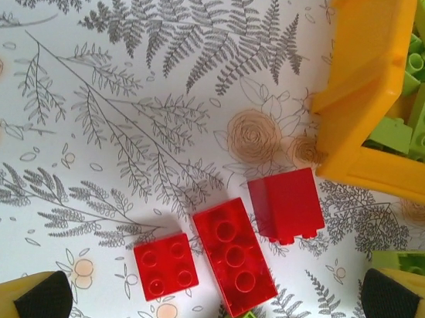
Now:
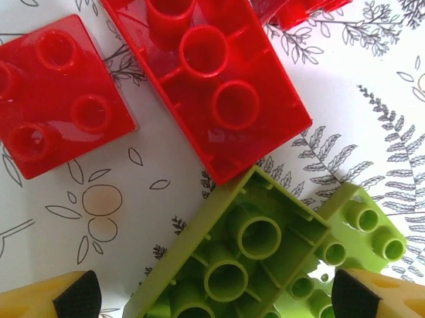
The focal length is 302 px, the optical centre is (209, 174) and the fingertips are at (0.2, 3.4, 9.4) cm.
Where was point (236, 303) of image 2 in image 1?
out of view
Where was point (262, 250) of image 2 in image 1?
out of view
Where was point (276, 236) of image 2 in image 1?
out of view
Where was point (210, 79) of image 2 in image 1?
[235, 268]
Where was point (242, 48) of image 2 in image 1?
[251, 256]
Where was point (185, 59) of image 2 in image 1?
[226, 258]
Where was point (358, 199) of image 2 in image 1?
out of view
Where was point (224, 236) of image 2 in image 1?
out of view
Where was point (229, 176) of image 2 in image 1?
[237, 314]
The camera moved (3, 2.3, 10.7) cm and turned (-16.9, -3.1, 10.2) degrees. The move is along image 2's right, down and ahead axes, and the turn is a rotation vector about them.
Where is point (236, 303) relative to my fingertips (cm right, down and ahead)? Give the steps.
In image 1: out of view, so can't triangulate
Depth ~ 9.8 cm
Right of the camera = (x - centre x) * depth / focal length = (236 - 209) * 9.8 / 302 = 0.9 cm
Down from the camera = (y - centre y) * depth / focal length = (303 - 174) * 9.8 / 302 = 4.2 cm
Offset = (right, down, depth) - fingertips = (0.9, 4.2, 9.8) - (0.2, 3.4, 9.4) = (0.7, 0.8, 0.4) cm
Would closing now pinch that exact spot? yes
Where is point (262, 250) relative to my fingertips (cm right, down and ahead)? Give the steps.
In image 1: out of view, so can't triangulate
Depth ~ 9.1 cm
Right of the camera = (x - centre x) * depth / focal length = (262 - 209) * 9.1 / 302 = 1.6 cm
Down from the camera = (y - centre y) * depth / focal length = (250 - 174) * 9.1 / 302 = 2.3 cm
Offset = (right, down, depth) - fingertips = (1.6, 2.3, 9.1) - (0.2, 3.4, 9.4) = (1.4, -1.1, -0.3) cm
Would closing now pinch that exact spot? maybe
